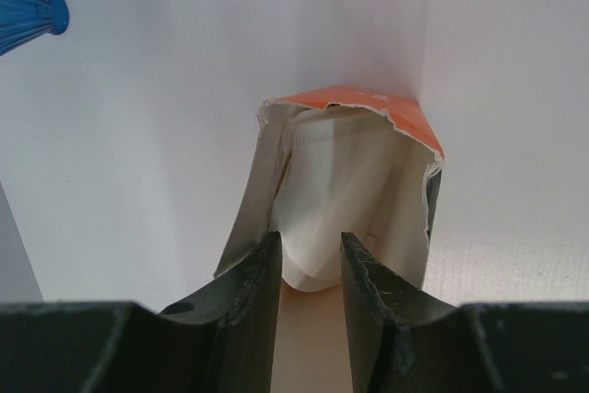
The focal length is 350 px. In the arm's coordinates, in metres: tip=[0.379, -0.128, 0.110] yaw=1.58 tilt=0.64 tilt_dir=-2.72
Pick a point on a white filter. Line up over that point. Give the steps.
White filter: pixel (357, 171)
Going straight down, the gripper lands at: (325, 219)
Offset right in the picture ≈ 0.011 m
Offset up in the picture ≈ 0.020 m
Picture right, in the arm's axes = (cos(yaw), sin(yaw)) = (cos(1.58), sin(1.58)) = (-0.009, 1.000)
Picture up, in the arm's axes = (-sin(yaw), cos(yaw)) = (-1.000, -0.009)
Move = offset right * picture right + offset up * picture up = 0.011 * (-0.009, 1.000) + 0.020 * (-1.000, -0.009) = (-0.020, 0.011) m
New position = tip + move = (0.379, -0.128) + (-0.020, 0.011) = (0.359, -0.117) m
Distance to move = sqrt((-0.020)^2 + 0.011^2) = 0.023 m
Lined up before moving (within 0.02 m)? 0.023 >= 0.02, so no
